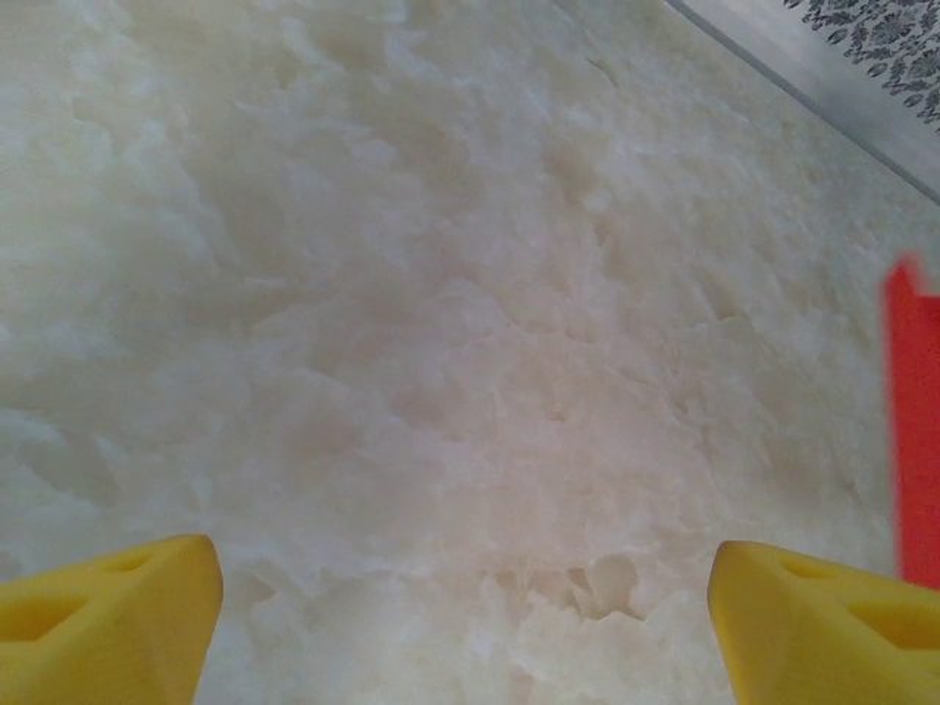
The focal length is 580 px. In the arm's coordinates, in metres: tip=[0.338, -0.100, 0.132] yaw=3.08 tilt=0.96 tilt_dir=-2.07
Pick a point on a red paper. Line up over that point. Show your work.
Red paper: pixel (914, 426)
Spot straight below the gripper: (275, 577)
Offset right in the picture ~ 0.145 m
Offset up in the picture ~ 0.041 m
Picture right, in the arm's axes = (cos(yaw), sin(yaw)) = (cos(3.08), sin(3.08)) = (-0.998, 0.062)
Picture up, in the arm's axes = (-sin(yaw), cos(yaw)) = (-0.062, -0.998)
Move = offset right * picture right + offset up * picture up = 0.145 * (-0.998, 0.062) + 0.041 * (-0.062, -0.998) = (-0.147, -0.032) m
New position = tip + move = (0.338, -0.100) + (-0.147, -0.032) = (0.191, -0.132) m
Length of the move = sqrt((-0.147)**2 + (-0.032)**2) = 0.150 m
Lined up before moving (within 0.02 m)? 0.150 >= 0.02, so no
